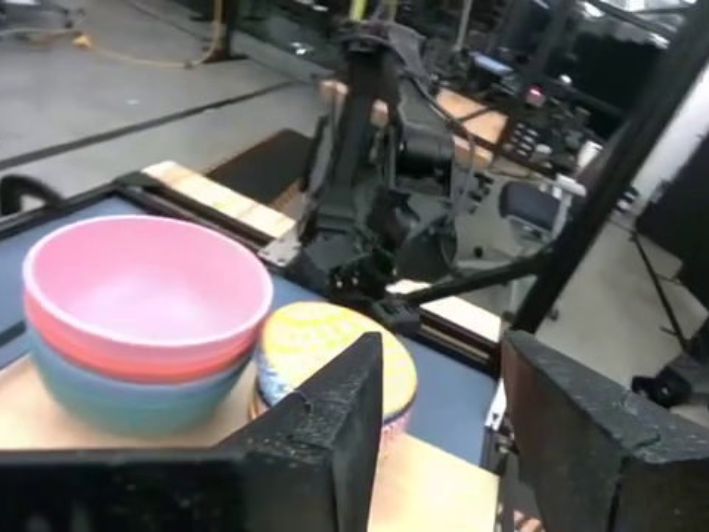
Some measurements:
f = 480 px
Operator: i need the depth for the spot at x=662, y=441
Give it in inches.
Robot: Depth: 2.2 inches.
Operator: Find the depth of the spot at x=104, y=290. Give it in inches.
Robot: I'd estimate 15.1 inches.
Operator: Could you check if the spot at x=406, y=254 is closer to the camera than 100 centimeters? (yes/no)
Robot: yes
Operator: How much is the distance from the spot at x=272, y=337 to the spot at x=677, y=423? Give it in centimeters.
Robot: Close to 31.5 centimeters.
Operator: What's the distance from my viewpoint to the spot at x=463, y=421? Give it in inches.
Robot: The depth is 26.0 inches.
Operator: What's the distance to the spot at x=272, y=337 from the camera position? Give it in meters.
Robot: It's 0.356 meters away.
